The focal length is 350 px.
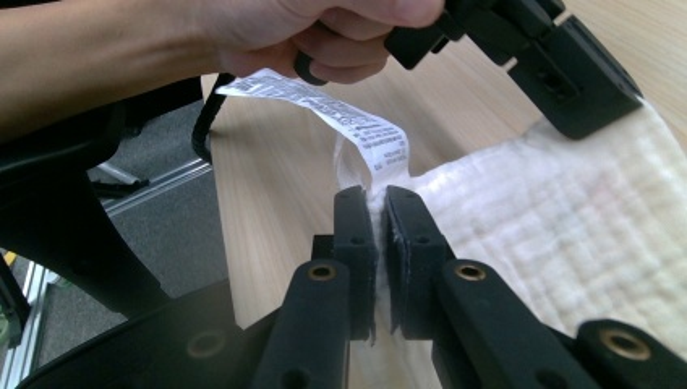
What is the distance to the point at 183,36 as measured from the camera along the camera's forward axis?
0.611 feet

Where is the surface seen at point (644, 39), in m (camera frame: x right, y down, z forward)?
(0.206, -0.106, 0.238)

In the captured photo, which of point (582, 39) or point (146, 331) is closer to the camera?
point (582, 39)

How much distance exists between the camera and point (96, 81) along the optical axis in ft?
0.676

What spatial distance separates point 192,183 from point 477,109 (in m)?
1.180

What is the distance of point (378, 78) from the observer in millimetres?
275

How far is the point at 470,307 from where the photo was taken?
0.061 meters

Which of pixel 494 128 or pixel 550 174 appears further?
pixel 494 128

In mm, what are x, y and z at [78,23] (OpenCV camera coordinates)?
(-144, -94, 190)

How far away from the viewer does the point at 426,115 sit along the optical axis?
240 millimetres

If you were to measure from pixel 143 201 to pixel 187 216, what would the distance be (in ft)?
0.720

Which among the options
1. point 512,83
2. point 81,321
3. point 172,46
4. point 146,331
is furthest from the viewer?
point 81,321

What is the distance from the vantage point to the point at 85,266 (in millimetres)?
342

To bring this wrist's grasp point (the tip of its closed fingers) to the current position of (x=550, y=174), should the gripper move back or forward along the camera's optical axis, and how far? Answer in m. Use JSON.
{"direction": "forward", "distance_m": 0.024}

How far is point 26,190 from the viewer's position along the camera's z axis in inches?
9.39

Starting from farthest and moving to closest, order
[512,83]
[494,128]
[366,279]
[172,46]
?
[512,83] → [494,128] → [172,46] → [366,279]

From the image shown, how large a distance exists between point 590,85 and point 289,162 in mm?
172

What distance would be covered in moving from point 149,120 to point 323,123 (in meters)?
1.547

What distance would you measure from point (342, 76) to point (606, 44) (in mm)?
196

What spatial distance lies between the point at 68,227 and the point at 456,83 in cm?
34.0

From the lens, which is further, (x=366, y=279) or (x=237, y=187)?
(x=237, y=187)

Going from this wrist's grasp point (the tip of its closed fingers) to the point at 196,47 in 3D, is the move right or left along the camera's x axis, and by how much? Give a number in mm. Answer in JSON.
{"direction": "left", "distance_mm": 88}

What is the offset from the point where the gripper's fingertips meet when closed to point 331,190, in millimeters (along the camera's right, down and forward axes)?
(-16, -11, 106)

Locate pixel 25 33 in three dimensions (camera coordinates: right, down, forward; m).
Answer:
(-0.173, -0.089, 0.191)

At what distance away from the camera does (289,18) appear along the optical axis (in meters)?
0.153

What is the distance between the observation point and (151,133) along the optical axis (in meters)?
1.474

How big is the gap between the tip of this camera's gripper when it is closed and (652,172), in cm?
9.8
